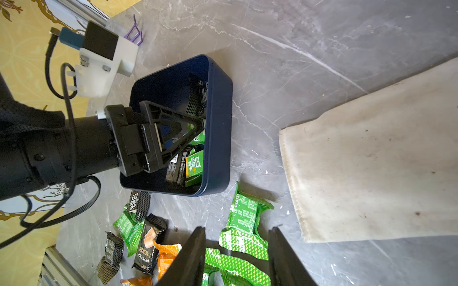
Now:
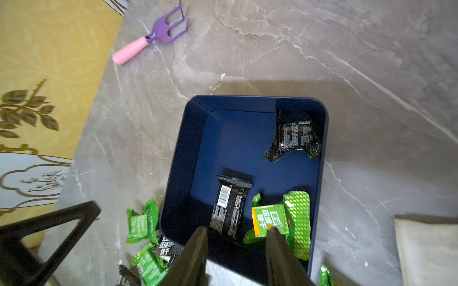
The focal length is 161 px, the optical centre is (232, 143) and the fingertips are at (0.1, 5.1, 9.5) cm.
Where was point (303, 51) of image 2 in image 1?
[217, 29]
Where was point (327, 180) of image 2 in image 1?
[238, 119]
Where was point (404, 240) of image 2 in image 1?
[284, 143]
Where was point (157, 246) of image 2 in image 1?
[129, 206]
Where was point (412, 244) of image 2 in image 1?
[288, 143]
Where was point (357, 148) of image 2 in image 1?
[255, 88]
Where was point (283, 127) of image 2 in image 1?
[200, 88]
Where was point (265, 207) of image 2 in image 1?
[192, 155]
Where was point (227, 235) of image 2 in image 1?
[176, 183]
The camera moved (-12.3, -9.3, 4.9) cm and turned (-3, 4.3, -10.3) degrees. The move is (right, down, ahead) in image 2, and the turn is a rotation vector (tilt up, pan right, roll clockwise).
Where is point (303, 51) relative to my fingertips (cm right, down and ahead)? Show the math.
In image 1: (217, 29)
Lens distortion: small
Corrected for the turn = (217, 29) rotated by (3, -4.3, 10.3) degrees = (226, 13)
Parallax in x = 226 - 303 = -77 px
Pixels from centre = 226 - 232 = -6 px
Depth = (focal length * move right - pixels from centre * move ahead) / parallax = (161 * (-12.3) - (-6) * 4.9) / (-77) = (-1980.3 - (-29.4)) / (-77) = -1950.9 / (-77) = 25.3 cm
Right of the camera ≈ 11.1 cm
Down from the camera ≈ -13.5 cm
From the fingertips = (right, down, depth) - fingertips = (11.1, -13.5, 25.3) - (0.1, 5.1, 9.5) = (11.0, -18.6, 15.8) cm
Would closing now pinch that exact spot? no
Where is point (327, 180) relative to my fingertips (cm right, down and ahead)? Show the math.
In image 1: (238, 119)
Lens distortion: small
Corrected for the turn = (238, 119) rotated by (3, -4.3, 10.3) degrees = (231, 111)
Parallax in x = 231 - 327 = -96 px
Pixels from centre = 231 - 232 = -1 px
Depth = (focal length * move right - pixels from centre * move ahead) / parallax = (161 * (-12.3) - (-1) * 4.9) / (-96) = (-1980.3 - (-4.9)) / (-96) = -1975.4 / (-96) = 20.6 cm
Right of the camera ≈ 12.1 cm
Down from the camera ≈ 4.3 cm
From the fingertips = (right, down, depth) - fingertips = (12.1, 4.3, 20.6) - (0.1, 5.1, 9.5) = (12.0, -0.8, 11.1) cm
Would closing now pinch that exact spot? no
